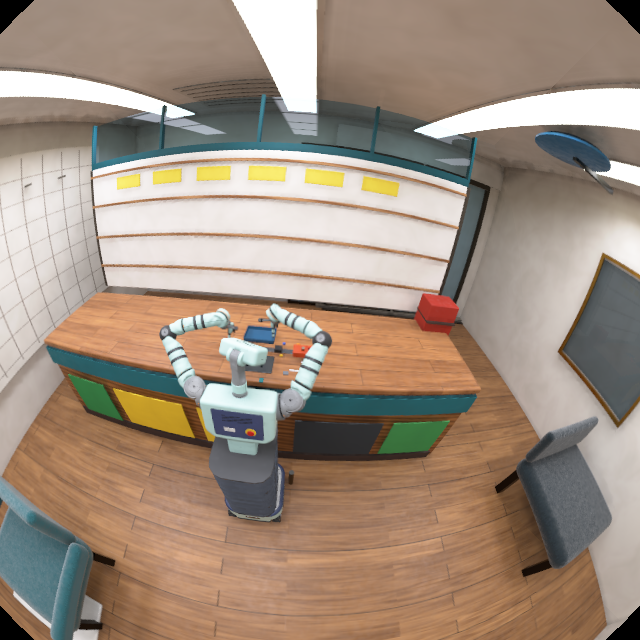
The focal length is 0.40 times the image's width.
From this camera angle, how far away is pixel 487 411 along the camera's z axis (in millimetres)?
2581

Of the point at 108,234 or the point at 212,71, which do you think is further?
the point at 108,234

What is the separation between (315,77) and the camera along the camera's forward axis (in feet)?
4.72

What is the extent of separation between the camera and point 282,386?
4.880 ft

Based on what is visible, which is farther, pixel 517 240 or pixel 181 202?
pixel 517 240

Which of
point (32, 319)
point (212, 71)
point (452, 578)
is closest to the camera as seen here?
point (452, 578)

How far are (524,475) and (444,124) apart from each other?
3.48 meters

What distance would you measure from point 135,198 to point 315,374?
2.25 m

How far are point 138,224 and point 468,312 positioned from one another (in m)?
5.08

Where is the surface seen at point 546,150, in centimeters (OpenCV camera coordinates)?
(182.0, -136.2, 117.3)

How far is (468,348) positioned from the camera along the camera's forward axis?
3.72 m

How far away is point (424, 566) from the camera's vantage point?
46.27 inches

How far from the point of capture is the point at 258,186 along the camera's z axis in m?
1.82

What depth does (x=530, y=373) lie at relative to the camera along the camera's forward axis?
2.57m

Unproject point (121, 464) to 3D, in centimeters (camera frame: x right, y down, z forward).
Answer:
(-173.4, 126.2, 153.4)

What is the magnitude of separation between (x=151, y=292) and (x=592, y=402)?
6649 millimetres

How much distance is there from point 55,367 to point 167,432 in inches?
74.69

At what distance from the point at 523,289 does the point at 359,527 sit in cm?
352.0

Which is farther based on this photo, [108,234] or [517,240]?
[517,240]

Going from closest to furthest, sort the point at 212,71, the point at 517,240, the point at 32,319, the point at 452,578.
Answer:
the point at 452,578 → the point at 212,71 → the point at 32,319 → the point at 517,240

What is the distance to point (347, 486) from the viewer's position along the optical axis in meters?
1.80

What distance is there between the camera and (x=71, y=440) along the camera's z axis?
58.91 inches

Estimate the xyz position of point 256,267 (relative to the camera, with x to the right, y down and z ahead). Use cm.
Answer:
(-55.6, -46.0, 218.7)
